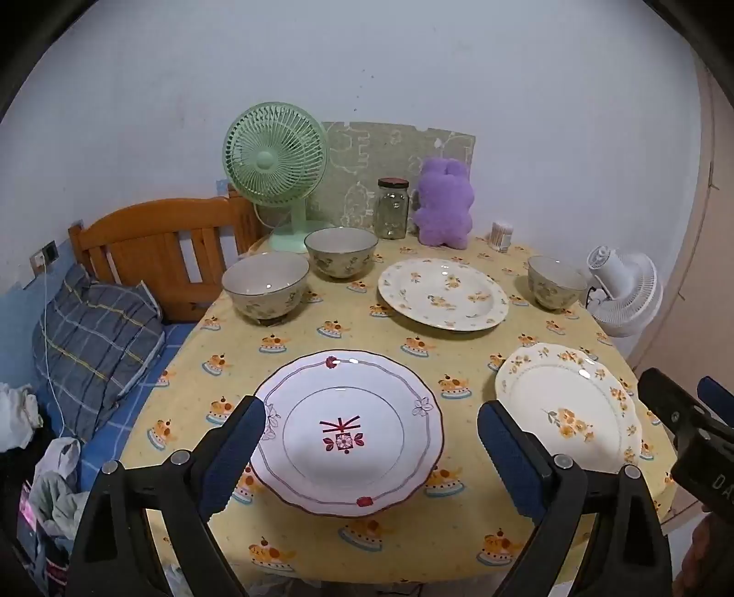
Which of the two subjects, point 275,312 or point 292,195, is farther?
point 292,195

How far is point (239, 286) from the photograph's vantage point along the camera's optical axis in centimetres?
37.7

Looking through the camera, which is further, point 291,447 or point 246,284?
point 246,284

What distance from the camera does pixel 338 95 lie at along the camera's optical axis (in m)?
0.519

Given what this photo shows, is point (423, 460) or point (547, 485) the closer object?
point (547, 485)

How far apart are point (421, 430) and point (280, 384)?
145mm

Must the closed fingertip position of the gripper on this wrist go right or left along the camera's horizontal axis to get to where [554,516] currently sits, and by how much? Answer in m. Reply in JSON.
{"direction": "right", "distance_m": 0.045}

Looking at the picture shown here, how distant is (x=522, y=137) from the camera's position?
552 mm

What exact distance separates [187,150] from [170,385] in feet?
2.261

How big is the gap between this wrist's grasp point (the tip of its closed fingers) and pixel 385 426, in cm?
15.0

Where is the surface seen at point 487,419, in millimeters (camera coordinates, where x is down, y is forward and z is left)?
(38, 97, -45)

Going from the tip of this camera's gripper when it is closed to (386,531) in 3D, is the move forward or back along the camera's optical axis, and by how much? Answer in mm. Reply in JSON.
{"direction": "forward", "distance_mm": 52}

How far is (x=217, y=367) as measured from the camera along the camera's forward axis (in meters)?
0.316

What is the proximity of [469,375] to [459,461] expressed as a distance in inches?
4.71

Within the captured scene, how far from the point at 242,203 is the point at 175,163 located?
28.6 cm

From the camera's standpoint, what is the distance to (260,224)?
0.716 meters

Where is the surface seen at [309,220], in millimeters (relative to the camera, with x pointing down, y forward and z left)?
(-272, 724, 164)

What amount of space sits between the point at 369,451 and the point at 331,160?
0.659 meters

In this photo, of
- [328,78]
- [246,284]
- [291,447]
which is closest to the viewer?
[291,447]

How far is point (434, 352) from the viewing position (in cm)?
35.9

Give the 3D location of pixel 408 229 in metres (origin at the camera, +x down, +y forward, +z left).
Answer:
(-0.238, 0.713, -0.100)

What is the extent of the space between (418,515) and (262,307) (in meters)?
0.291

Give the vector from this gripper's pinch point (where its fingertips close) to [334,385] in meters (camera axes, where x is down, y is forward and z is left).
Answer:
(0.035, 0.166, 0.038)

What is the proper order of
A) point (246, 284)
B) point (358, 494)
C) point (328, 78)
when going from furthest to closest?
point (328, 78) → point (246, 284) → point (358, 494)

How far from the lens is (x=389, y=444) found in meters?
0.248

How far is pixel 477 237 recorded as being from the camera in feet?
2.399

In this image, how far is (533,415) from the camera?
0.842ft
